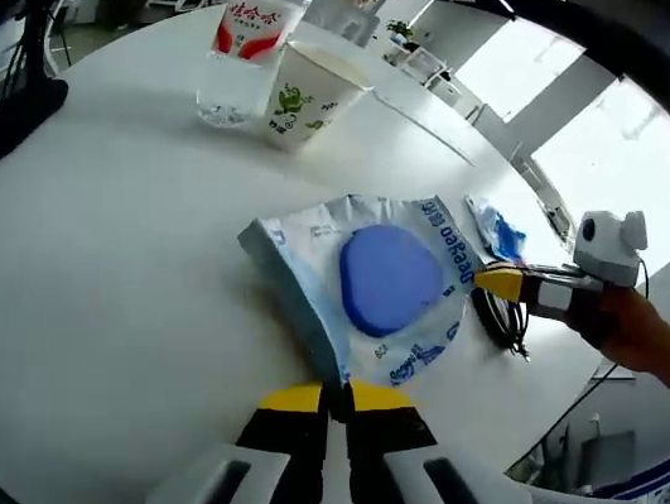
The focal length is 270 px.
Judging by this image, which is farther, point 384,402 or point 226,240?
point 226,240

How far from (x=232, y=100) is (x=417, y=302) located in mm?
201

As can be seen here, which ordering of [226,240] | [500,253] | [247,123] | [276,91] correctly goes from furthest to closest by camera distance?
[500,253], [247,123], [276,91], [226,240]

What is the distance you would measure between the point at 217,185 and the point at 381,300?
12.6 cm

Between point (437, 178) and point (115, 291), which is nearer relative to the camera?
point (115, 291)

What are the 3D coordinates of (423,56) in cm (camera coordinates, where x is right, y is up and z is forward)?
(102.7, 233.2, 240.3)

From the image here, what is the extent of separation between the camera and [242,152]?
182mm

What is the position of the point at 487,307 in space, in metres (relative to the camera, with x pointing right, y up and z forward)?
(0.152, -0.053, 0.230)

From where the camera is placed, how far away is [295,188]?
189 mm

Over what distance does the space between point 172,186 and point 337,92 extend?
12.4 centimetres

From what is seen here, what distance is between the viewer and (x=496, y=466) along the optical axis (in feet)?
0.470

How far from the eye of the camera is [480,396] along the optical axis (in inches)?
6.96

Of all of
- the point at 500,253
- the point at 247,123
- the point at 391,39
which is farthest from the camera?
the point at 391,39

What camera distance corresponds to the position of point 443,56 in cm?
352.0

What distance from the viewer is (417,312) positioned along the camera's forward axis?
17.4 cm

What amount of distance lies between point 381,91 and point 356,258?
1.516ft

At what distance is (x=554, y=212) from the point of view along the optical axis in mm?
1237

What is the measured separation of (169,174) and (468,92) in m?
4.299

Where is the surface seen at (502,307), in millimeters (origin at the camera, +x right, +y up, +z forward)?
(197, -63, 263)

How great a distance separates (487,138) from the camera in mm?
1339

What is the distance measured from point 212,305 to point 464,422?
19.3cm

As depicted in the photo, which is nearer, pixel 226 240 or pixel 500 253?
pixel 226 240

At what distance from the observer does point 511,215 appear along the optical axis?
1.727ft
